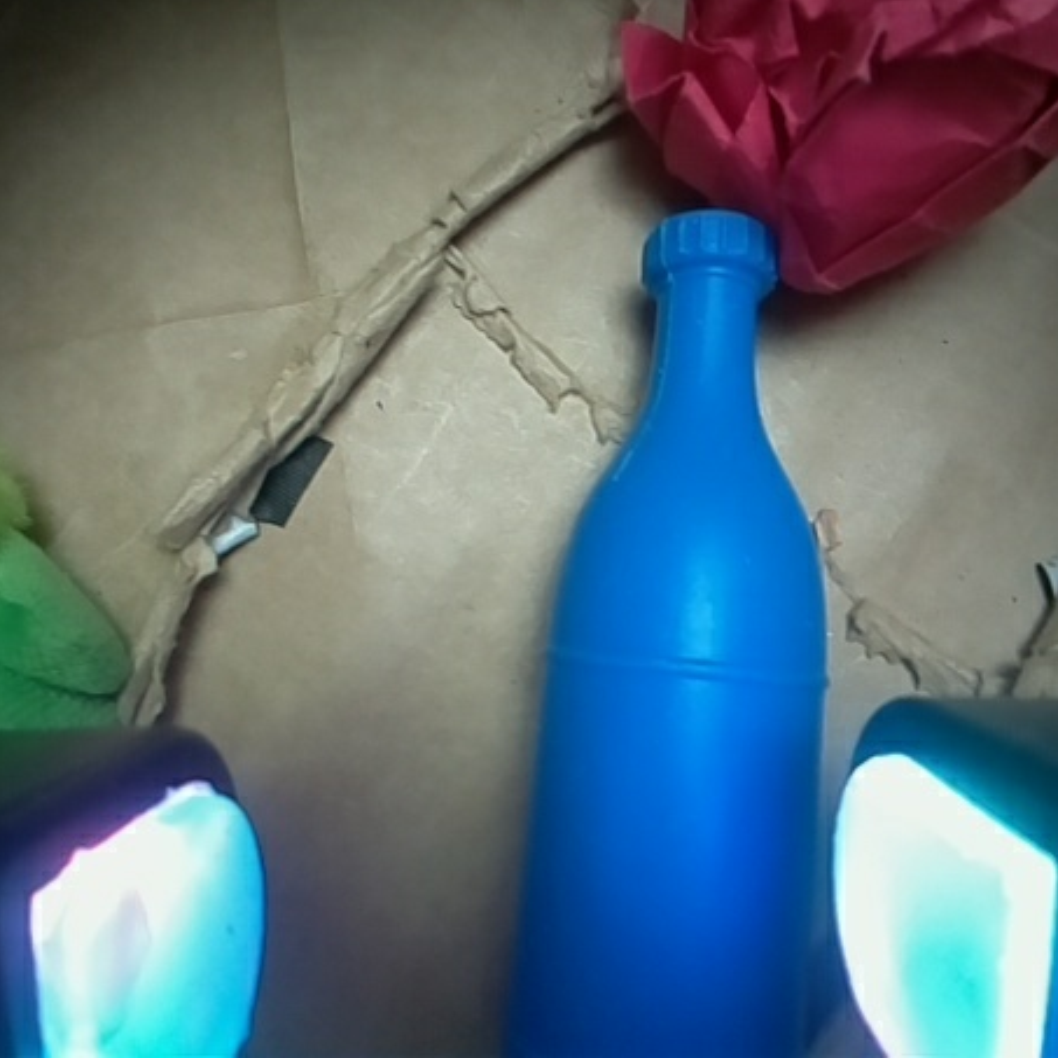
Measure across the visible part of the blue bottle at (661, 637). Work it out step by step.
Real size ≈ 3.1 cm
Endpoints: (552, 629), (825, 651)
Apparent size = √((825 − 552)² + (651 − 629)²) = 274 px
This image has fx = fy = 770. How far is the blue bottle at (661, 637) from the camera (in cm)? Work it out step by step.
Distance from the camera = focal length × real size ÷ apparent size = 770 × 3.1 ÷ 274 = 8.7 cm
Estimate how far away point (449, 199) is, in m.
0.113
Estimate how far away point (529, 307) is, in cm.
11.2
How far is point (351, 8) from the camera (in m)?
0.119
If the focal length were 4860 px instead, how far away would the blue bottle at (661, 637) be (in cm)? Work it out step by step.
Distance from the camera = focal length × real size ÷ apparent size = 4860 × 3.1 ÷ 274 = 55.0 cm
